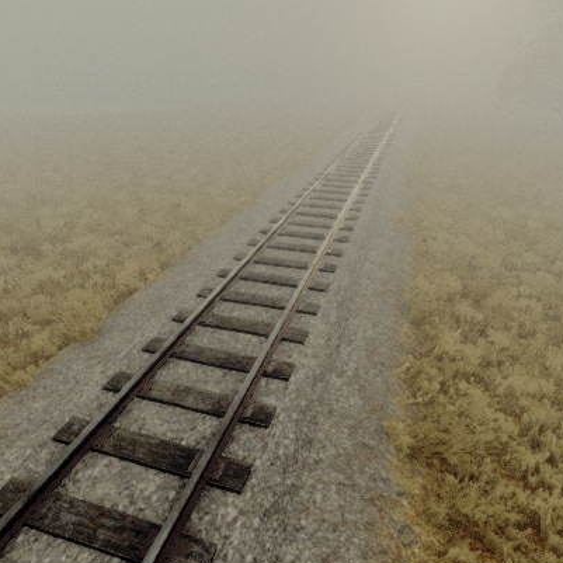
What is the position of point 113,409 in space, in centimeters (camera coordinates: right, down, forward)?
(-221, 167, 561)

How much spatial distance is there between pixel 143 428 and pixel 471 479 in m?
4.35

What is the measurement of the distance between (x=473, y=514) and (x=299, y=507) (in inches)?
78.8

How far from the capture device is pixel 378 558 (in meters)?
4.47

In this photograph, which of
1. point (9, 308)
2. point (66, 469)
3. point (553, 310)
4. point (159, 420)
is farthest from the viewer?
point (553, 310)

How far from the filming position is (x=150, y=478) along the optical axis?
4.89 m

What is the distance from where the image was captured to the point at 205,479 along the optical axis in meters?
4.83

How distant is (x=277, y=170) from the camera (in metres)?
22.5

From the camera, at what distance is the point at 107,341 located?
7706 millimetres

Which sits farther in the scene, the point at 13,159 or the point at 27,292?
the point at 13,159

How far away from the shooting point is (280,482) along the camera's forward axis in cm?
503

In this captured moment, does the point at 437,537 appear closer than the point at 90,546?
No

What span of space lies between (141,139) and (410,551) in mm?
32299

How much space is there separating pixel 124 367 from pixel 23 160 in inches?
873

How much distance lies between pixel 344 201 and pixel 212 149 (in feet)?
49.5

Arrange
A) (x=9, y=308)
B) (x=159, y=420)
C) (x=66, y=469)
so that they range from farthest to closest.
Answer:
(x=9, y=308)
(x=159, y=420)
(x=66, y=469)

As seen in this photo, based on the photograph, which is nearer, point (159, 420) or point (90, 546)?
point (90, 546)

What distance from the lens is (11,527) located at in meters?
4.11

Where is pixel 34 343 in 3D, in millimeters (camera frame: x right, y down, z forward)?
(-4405, 1100, 7589)
